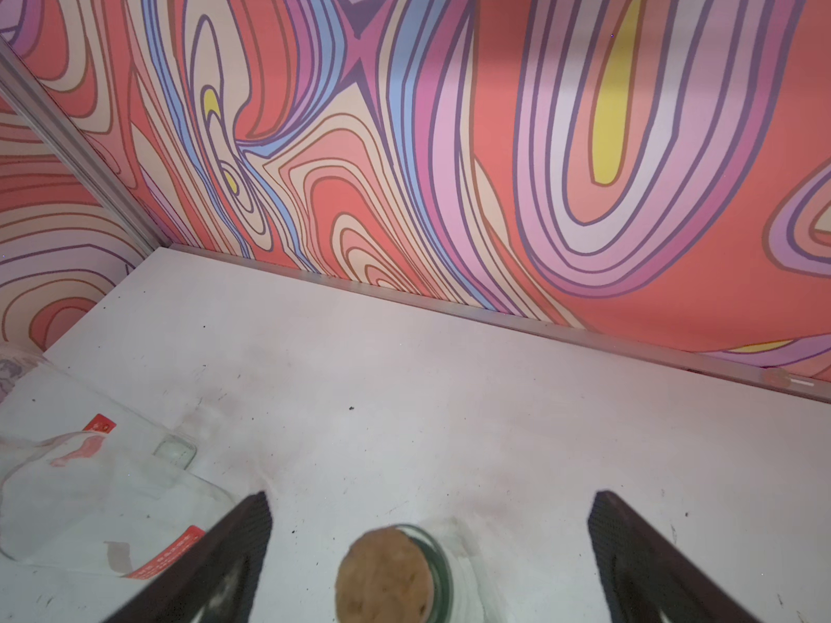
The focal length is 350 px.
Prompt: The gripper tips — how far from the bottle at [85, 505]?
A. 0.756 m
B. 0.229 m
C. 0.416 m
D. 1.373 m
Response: B.

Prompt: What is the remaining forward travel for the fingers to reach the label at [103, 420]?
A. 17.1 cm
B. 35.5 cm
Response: A.

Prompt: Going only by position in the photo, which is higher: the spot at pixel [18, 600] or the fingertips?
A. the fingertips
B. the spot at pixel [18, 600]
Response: A.

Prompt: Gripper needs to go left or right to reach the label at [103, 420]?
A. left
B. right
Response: A.

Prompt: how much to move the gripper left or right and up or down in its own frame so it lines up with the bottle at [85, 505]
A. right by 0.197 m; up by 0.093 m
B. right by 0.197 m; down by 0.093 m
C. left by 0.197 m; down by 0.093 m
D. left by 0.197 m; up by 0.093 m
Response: C.

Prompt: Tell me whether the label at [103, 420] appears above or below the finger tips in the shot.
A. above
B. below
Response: A.

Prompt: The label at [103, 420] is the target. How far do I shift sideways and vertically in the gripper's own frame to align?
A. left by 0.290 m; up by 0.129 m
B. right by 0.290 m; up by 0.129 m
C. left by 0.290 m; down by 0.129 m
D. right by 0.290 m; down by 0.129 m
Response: C.

